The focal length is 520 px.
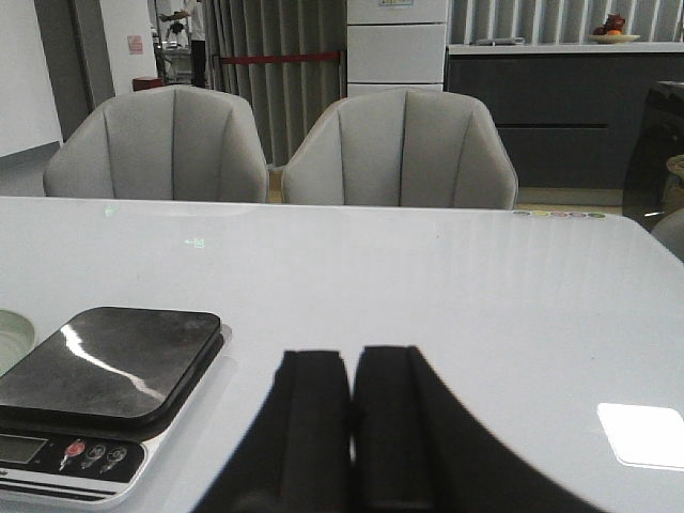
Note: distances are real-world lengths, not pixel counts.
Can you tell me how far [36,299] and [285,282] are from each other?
0.278m

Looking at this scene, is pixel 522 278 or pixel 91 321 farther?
pixel 522 278

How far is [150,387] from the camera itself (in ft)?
1.249

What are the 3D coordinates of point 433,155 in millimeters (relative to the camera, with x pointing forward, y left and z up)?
(1120, -201, 188)

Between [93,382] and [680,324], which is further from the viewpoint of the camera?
[680,324]

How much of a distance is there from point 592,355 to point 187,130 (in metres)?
0.992

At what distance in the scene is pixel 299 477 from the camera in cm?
7.8

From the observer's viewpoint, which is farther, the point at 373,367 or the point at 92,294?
the point at 92,294

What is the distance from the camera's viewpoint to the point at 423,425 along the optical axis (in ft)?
0.302

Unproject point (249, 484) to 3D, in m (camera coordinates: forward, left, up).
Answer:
(0.076, 0.013, -0.035)

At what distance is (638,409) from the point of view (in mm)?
409

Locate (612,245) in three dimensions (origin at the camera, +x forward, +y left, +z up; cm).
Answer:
(71.0, -36.7, -0.2)

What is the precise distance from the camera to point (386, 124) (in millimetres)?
1156

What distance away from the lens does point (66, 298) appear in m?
0.596

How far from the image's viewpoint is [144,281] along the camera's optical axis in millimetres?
635

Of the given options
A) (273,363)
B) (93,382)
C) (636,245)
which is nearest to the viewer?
(93,382)

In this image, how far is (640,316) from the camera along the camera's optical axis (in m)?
0.537

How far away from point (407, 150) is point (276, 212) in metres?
0.407

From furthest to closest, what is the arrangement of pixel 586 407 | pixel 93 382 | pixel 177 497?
pixel 586 407 > pixel 93 382 > pixel 177 497

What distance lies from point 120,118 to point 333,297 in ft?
2.780

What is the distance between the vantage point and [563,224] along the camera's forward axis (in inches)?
30.94

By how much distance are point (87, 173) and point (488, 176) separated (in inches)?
33.53

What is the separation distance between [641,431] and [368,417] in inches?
14.79
